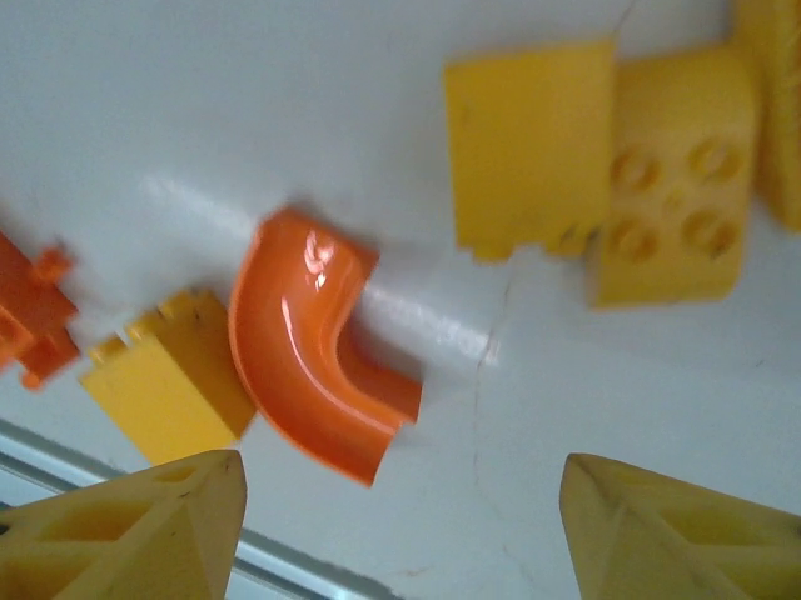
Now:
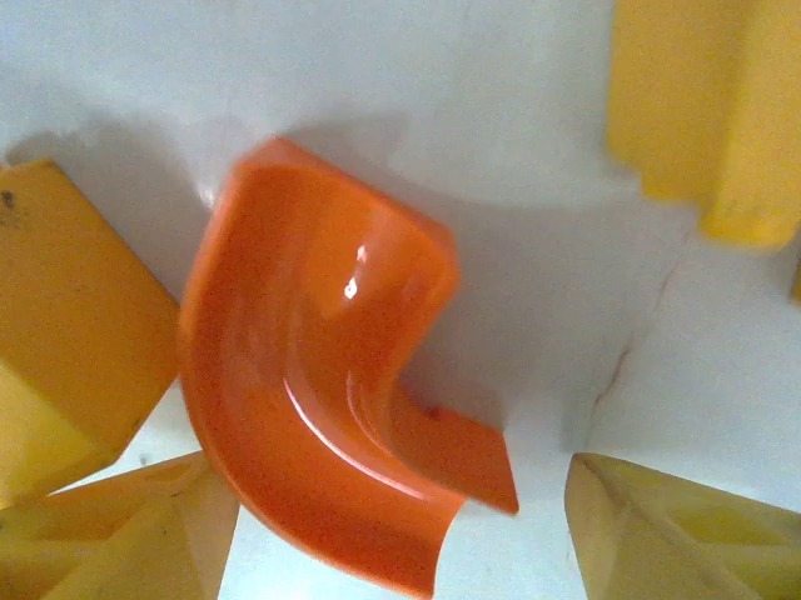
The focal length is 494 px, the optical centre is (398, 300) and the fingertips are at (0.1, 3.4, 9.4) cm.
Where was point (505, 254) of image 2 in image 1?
[409, 272]
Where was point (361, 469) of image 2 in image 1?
[331, 398]
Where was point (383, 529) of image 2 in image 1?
[345, 438]
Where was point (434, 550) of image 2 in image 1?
[378, 457]
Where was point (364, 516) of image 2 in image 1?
[333, 428]
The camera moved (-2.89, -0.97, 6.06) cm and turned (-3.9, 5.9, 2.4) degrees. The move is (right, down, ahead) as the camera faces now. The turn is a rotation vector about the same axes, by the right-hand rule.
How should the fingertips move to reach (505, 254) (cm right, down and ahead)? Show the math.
Same point in image 1: (409, 272)
Lens distortion: small
With the camera's turn undone = (409, 272) rotated by (3.9, -5.9, -2.4) degrees = (356, 239)
Parallax in x = 356 - 505 = -149 px
Pixels from centre = 356 - 398 = -42 px
Depth = (focal length * move right - pixels from centre * move ahead) / parallax = (494 * (-2.89) - (-42) * 6.06) / (-149) = (-1427.66 - (-254.52)) / (-149) = -1173.14 / (-149) = 7.9 cm
Right of the camera = (x - centre x) * depth / focal length = (505 - 398) * 7.9 / 494 = 1.7 cm
Down from the camera = (y - centre y) * depth / focal length = (254 - 300) * 7.9 / 494 = -0.7 cm
From the fingertips = (right, down, depth) - fingertips = (1.7, -0.7, 7.9) - (0.1, 3.4, 9.4) = (1.6, -4.1, -1.5) cm
If I closed now, would that point be between the fingertips? no
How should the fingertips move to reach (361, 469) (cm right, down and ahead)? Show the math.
Same point in image 1: (331, 398)
Lens distortion: small
With the camera's turn undone = (331, 398) rotated by (3.9, -5.9, -2.4) degrees = (283, 369)
Parallax in y = 369 - 469 = -100 px
Pixels from centre = 369 - 300 = 69 px
Depth = (focal length * move down - pixels from centre * move ahead) / parallax = (494 * (-0.97) - 69 * 6.06) / (-100) = (-479.18 - 418.14) / (-100) = -897.32 / (-100) = 9.0 cm
Right of the camera = (x - centre x) * depth / focal length = (361 - 398) * 9.0 / 494 = -0.7 cm
Down from the camera = (y - centre y) * depth / focal length = (469 - 300) * 9.0 / 494 = 3.1 cm
From the fingertips = (right, down, depth) - fingertips = (-0.7, 3.1, 9.0) - (0.1, 3.4, 9.4) = (-0.8, -0.3, -0.4) cm
If I closed now, would that point be between the fingertips? yes
